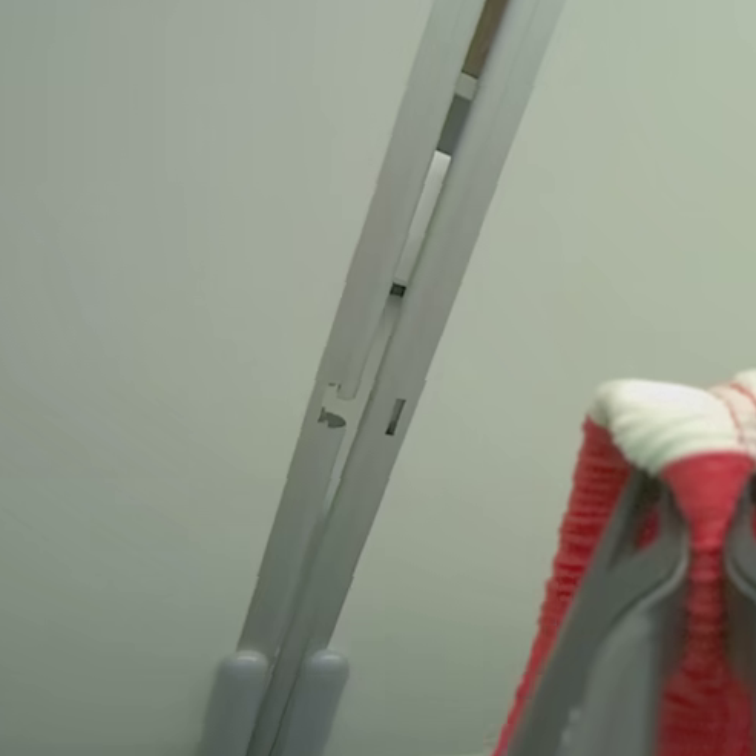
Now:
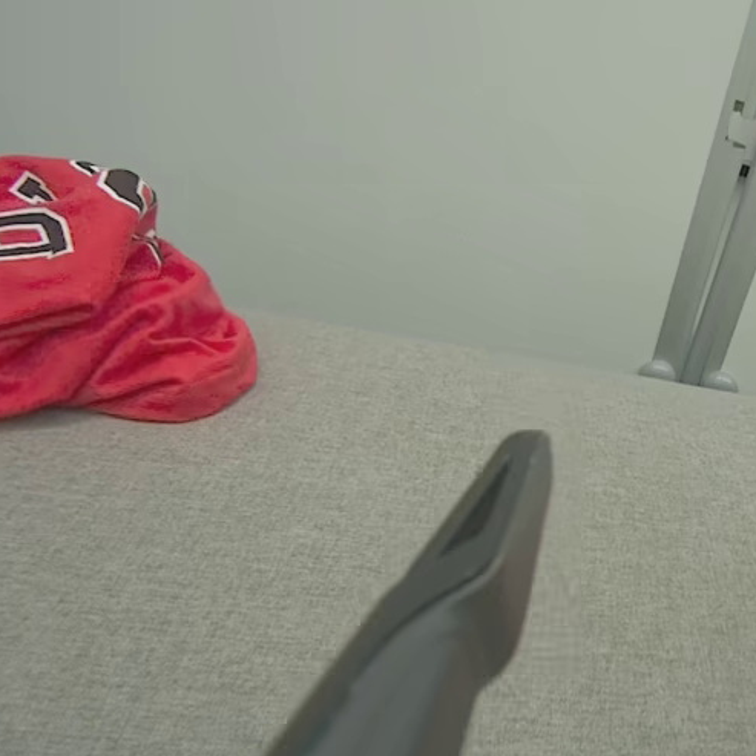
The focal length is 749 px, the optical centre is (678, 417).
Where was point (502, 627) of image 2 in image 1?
on the gripper
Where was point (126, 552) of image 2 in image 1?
out of view
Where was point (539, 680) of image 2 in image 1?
out of view
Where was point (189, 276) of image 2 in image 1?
out of view
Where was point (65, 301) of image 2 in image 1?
out of view
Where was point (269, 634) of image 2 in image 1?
out of view
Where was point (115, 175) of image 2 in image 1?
out of view
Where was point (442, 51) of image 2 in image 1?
out of view
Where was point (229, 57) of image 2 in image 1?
out of view
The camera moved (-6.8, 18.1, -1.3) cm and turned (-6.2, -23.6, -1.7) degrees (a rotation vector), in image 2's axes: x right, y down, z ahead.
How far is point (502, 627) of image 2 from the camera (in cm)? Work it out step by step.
In image 1: it moves with the camera, so can't triangulate
Depth by eye ≈ 8.2 cm
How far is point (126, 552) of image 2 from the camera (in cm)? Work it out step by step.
In image 1: out of view, so can't triangulate
Depth by eye ≈ 24.0 cm
